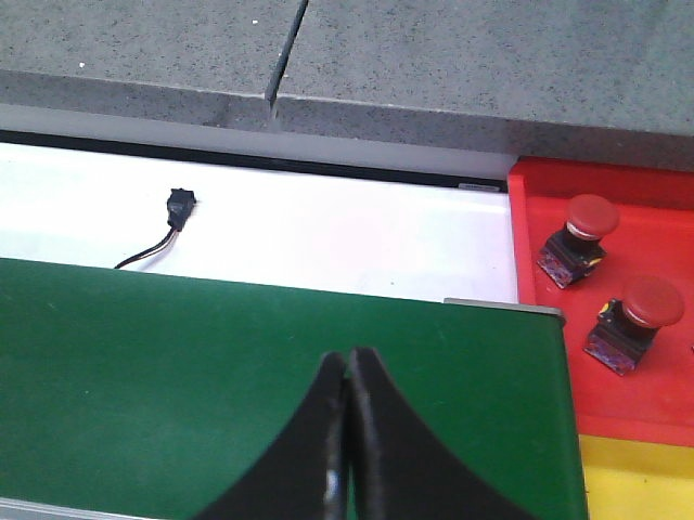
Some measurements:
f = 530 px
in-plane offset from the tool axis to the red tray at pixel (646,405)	right by 0.211 metres, down by 0.169 metres
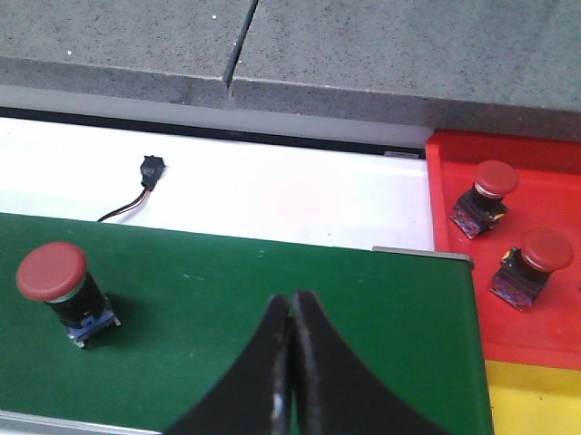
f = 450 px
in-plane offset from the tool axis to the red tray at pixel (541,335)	right by 0.211 metres, down by 0.166 metres
